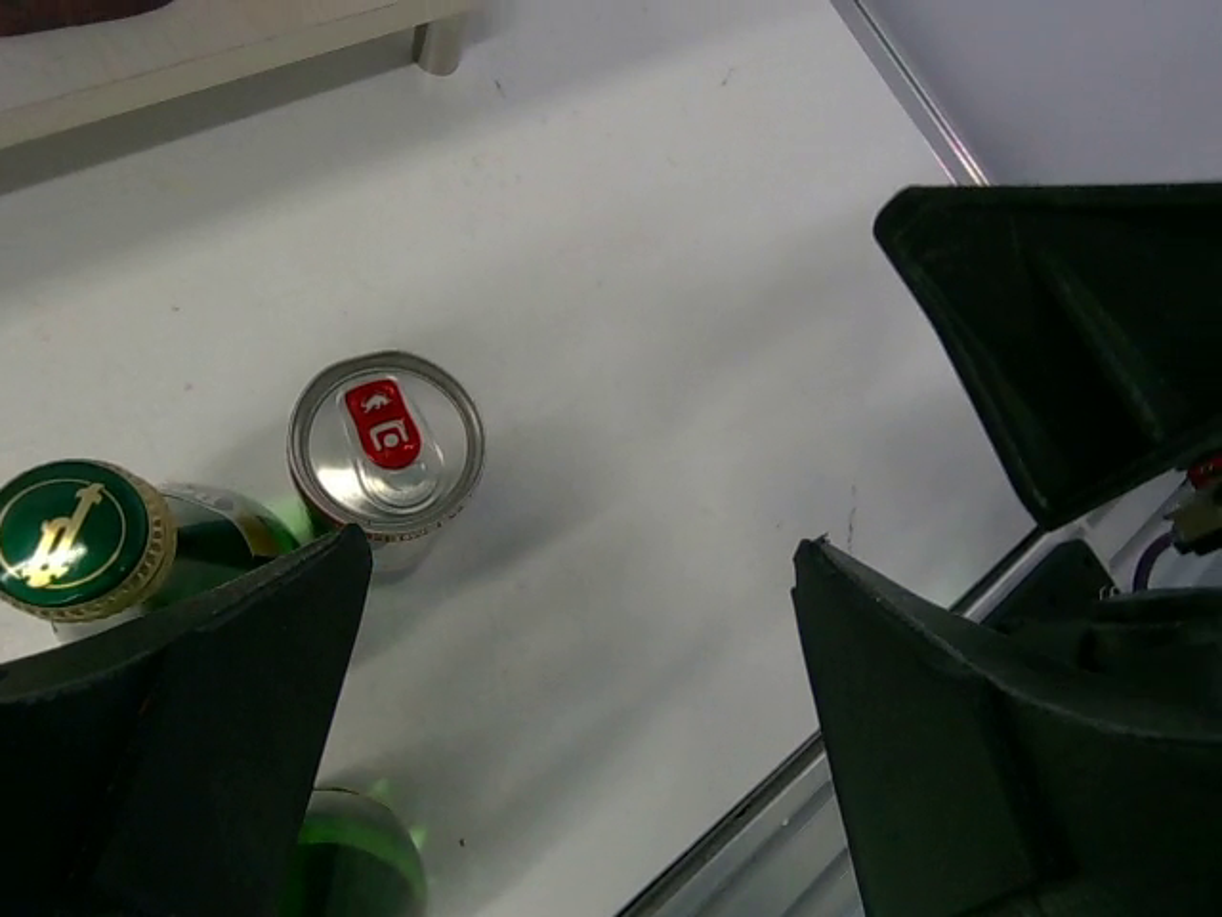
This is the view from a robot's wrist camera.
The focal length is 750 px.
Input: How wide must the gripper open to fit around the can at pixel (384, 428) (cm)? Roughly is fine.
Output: Approximately 5 cm
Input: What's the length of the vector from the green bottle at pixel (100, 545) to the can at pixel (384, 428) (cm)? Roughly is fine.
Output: Approximately 8 cm
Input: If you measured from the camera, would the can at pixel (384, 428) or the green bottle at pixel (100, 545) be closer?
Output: The green bottle
